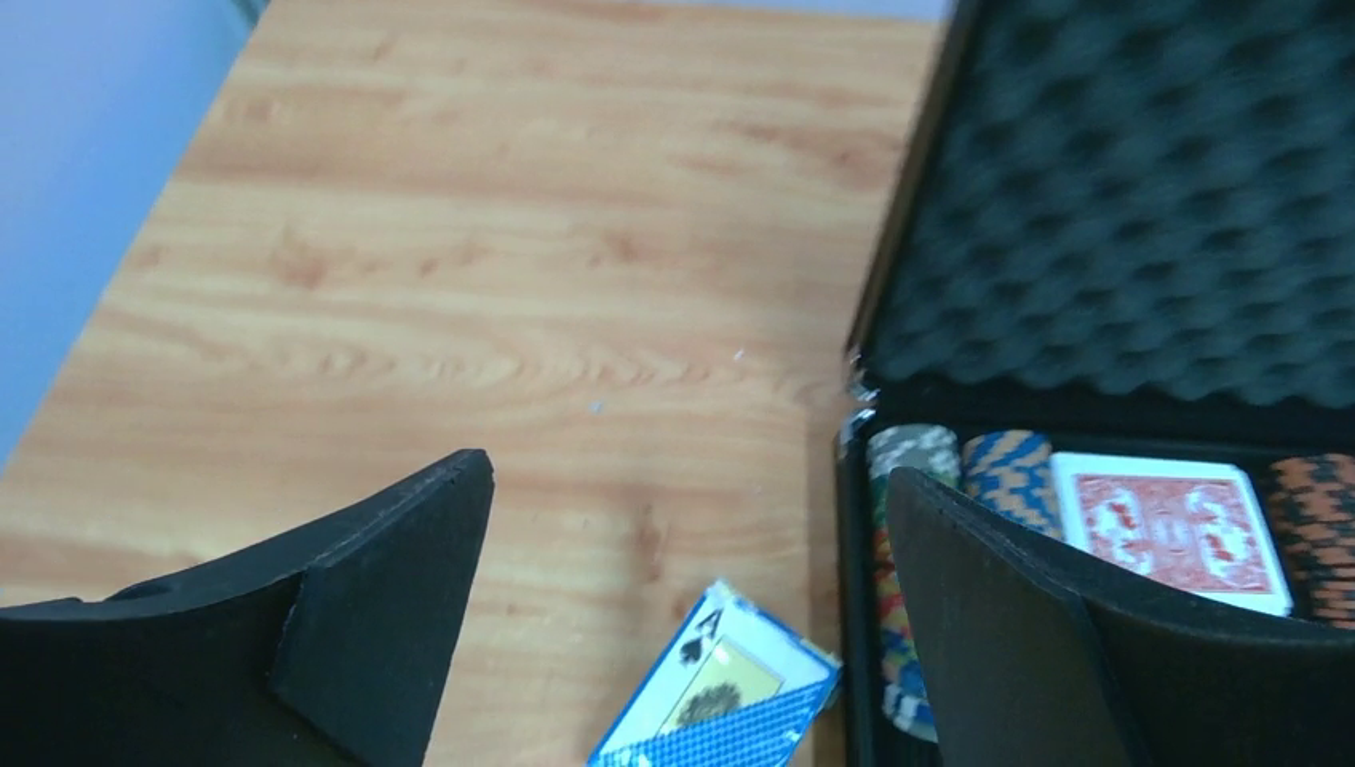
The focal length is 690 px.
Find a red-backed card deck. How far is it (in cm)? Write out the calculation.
Position in the image: (1159, 515)
Edges: (1056, 487), (1272, 545)
Apparent span = √((1272 − 1056)² + (545 − 487)²) = 224 px
Actual span ≈ 9.7 cm
Depth = focal length × actual span / apparent span = 690 × 9.7 / 224 = 29.9 cm
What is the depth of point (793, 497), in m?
0.343
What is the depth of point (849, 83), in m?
0.484
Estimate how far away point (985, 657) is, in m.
0.098
